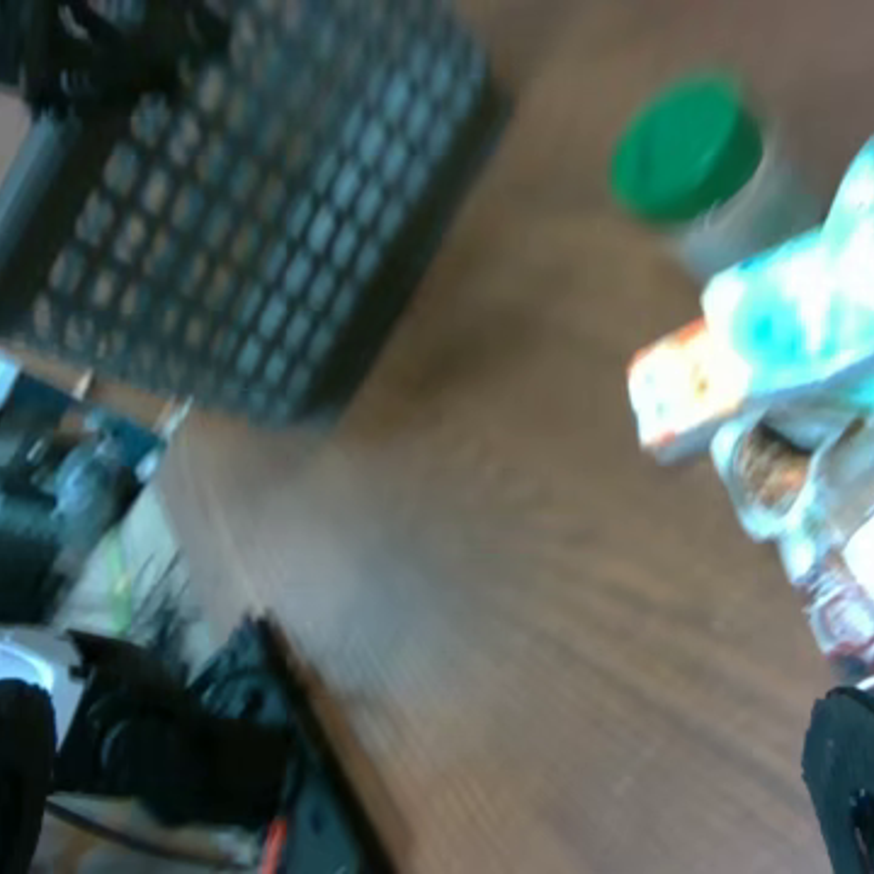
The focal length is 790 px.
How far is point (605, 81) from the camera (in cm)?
54.8
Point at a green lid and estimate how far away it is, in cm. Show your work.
Pixel: (688, 154)
Edge pixels: (615, 188), (752, 114)
Size in pixels = sqrt((752 - 615)**2 + (188 - 114)**2) = 156 px
Real size ~ 6.2 cm
Distance from the camera = focal length * real size / size in pixels = 790 * 6.2 / 156 = 31.4 cm
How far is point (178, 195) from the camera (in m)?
0.508
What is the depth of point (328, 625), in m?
0.537
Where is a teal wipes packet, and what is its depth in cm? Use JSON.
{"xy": [843, 311], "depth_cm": 26.8}
